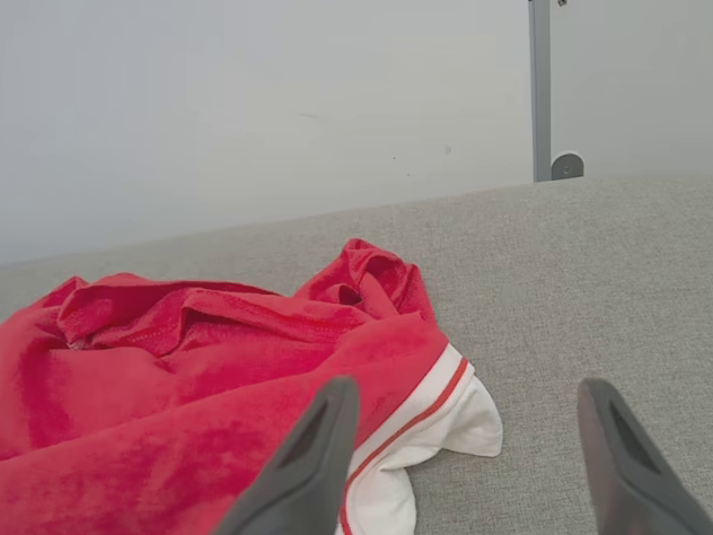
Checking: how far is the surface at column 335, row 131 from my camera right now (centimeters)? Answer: 64.8
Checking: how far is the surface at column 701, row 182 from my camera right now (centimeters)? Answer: 43.6
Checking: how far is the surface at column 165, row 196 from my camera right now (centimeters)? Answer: 71.0
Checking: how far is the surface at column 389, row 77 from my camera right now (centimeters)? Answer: 60.8
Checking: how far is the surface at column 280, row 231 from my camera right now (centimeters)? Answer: 47.9
